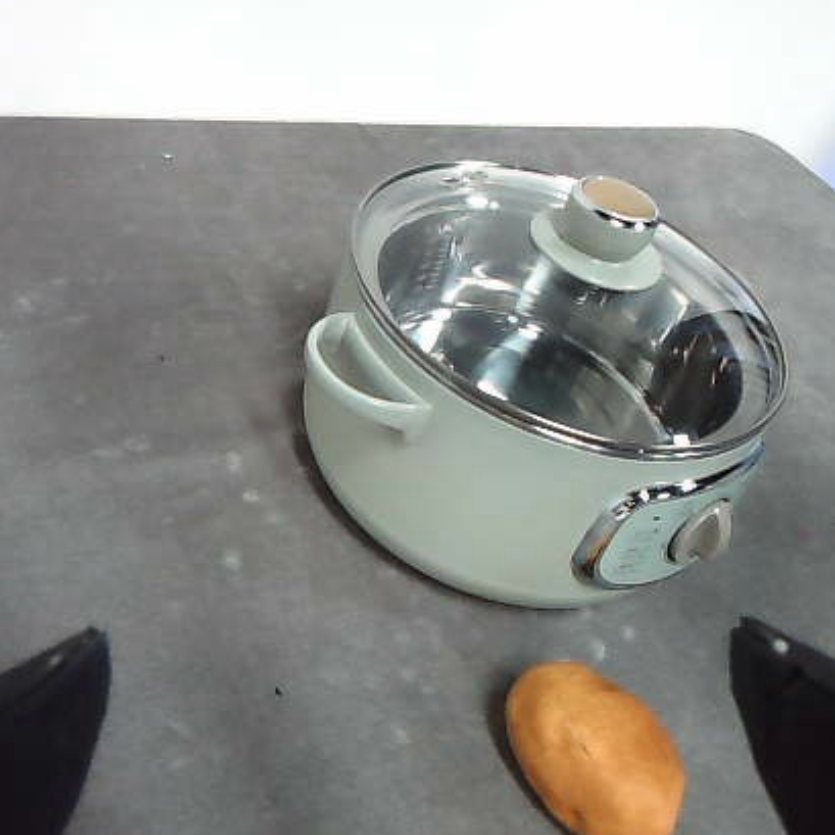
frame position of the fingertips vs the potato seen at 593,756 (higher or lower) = Higher
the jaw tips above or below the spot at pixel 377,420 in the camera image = Below
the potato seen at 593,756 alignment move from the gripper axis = Right 7.3 cm; down 18.3 cm
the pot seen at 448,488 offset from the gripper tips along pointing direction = 29.2 cm
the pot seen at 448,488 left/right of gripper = Right
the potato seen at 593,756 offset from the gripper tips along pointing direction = 21.3 cm
